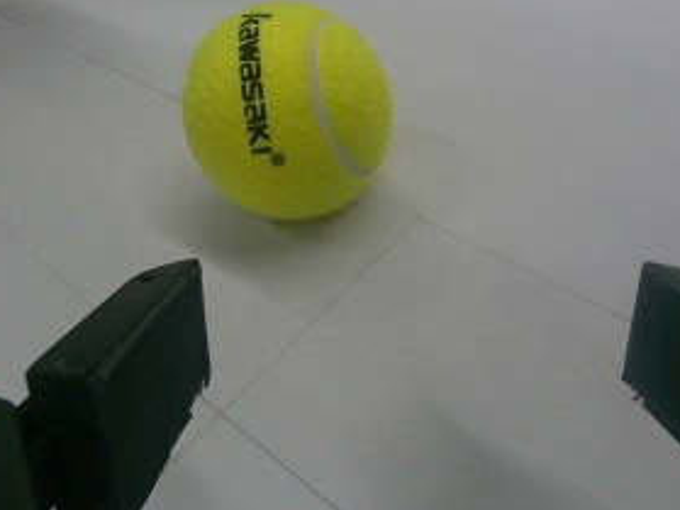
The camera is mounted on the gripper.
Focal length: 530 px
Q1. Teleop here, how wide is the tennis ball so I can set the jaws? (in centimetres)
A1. 6.1 cm

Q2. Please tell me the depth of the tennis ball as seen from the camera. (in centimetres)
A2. 14.3 cm

